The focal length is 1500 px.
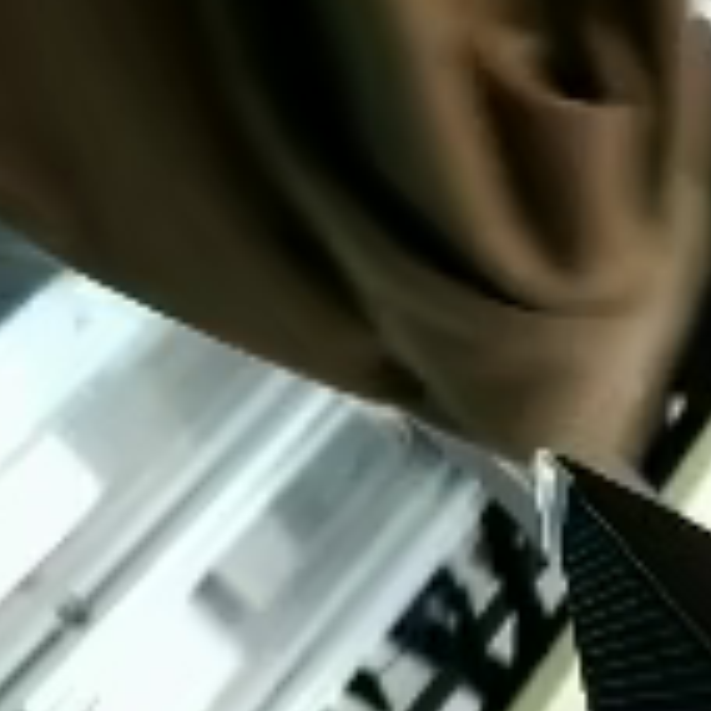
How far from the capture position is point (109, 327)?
0.384 metres

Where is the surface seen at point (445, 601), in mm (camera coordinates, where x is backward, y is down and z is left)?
(-636, 103, -37)

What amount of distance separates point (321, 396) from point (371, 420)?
0.069m

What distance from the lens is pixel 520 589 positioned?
2.337 feet

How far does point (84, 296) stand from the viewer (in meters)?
0.371

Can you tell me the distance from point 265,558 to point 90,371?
0.140 metres

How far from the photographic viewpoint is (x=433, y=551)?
23.40 inches

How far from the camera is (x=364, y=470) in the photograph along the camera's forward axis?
54.9 centimetres

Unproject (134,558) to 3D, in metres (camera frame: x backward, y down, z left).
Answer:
(-0.423, 0.057, 0.063)

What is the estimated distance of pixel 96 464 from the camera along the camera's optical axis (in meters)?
0.409

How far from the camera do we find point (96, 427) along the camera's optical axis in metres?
0.400

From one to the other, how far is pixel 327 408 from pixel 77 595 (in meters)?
0.102

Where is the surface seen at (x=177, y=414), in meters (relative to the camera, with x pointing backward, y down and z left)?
(-0.436, 0.017, 0.052)

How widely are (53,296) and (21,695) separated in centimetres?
11.0

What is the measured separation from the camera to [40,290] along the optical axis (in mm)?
359

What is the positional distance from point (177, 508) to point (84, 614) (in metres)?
0.042

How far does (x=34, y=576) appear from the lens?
403 mm

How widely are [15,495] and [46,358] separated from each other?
39 millimetres
